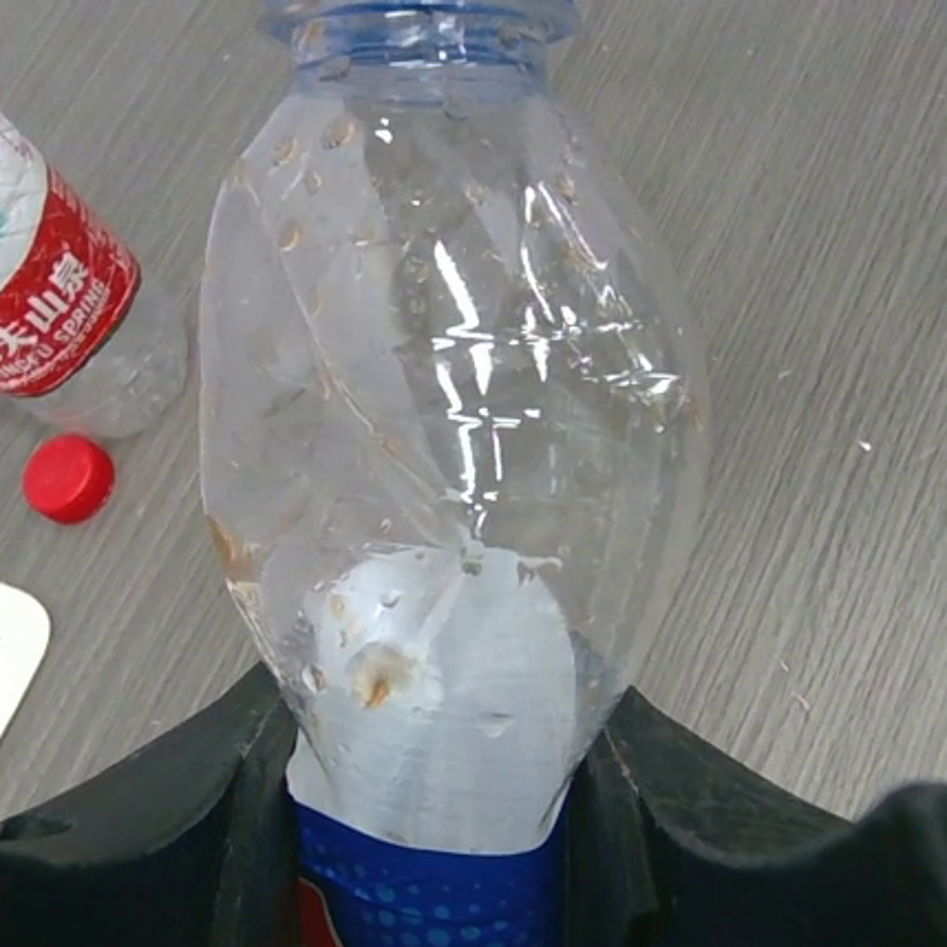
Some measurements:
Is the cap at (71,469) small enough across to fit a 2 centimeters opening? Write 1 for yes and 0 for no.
0
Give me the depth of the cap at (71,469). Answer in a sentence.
That's 33.9 centimeters.
